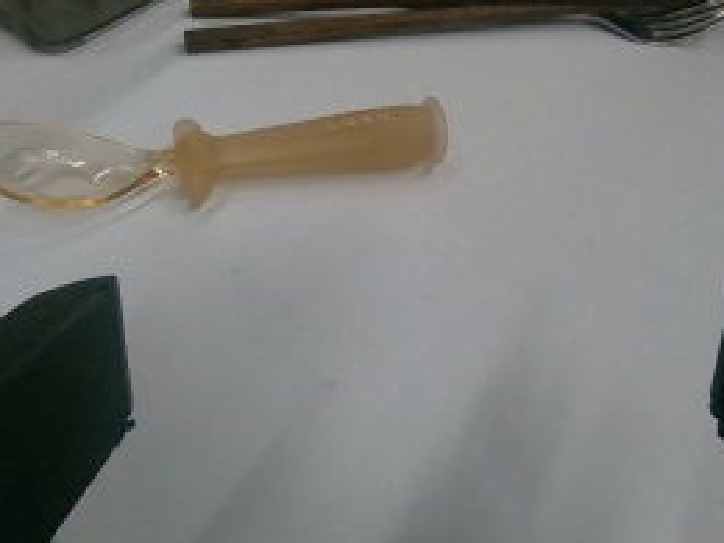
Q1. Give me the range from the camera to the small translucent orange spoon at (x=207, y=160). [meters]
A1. roughly 0.171 m

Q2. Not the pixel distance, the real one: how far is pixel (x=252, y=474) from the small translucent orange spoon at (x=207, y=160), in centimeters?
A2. roughly 8.7 cm

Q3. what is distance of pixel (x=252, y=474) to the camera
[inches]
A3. roughly 5.2 in

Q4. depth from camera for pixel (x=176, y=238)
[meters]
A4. roughly 0.165 m

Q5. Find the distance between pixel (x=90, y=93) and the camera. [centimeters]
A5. roughly 19.3 cm

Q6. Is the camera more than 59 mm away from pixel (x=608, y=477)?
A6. yes

